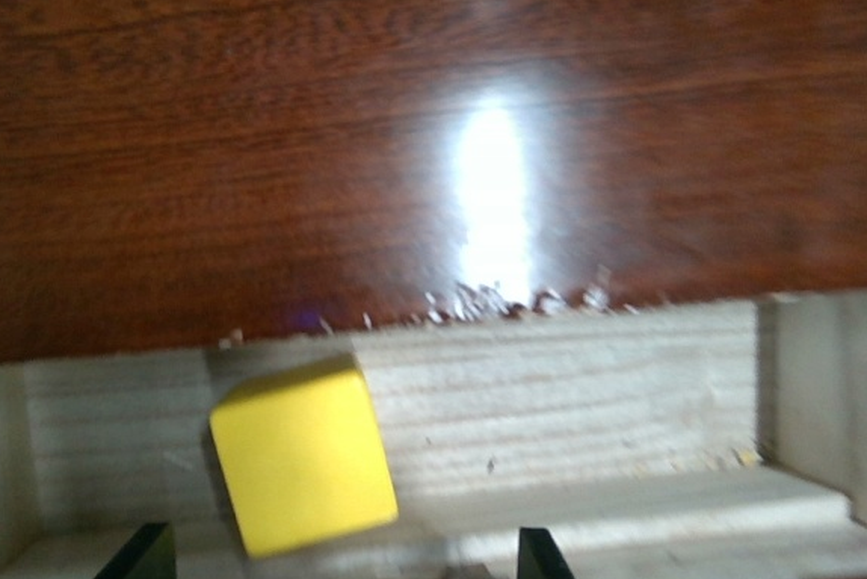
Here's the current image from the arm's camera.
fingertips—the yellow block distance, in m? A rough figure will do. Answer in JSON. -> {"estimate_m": 0.04}
